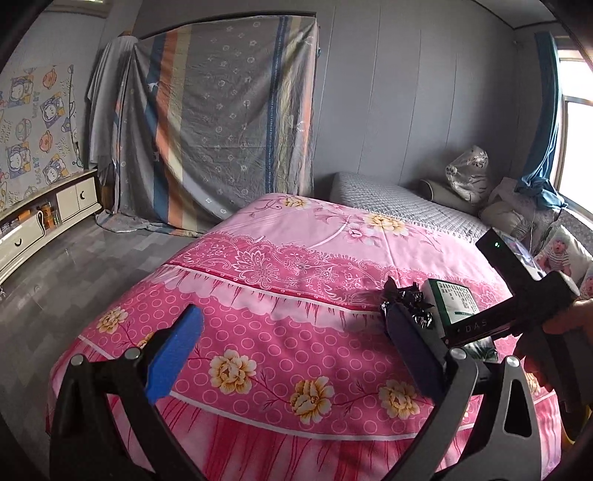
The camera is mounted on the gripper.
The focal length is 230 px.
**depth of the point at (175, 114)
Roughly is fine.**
~4 feet

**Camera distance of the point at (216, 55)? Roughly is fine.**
~3 feet

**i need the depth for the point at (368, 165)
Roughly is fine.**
~6 feet

